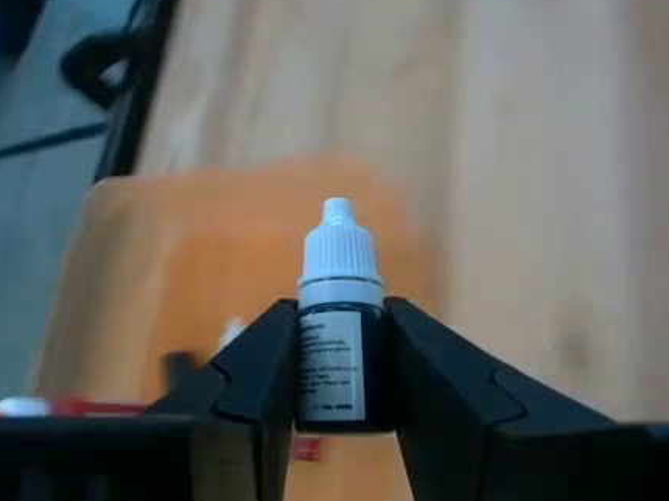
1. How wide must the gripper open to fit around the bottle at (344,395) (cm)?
1.6 cm
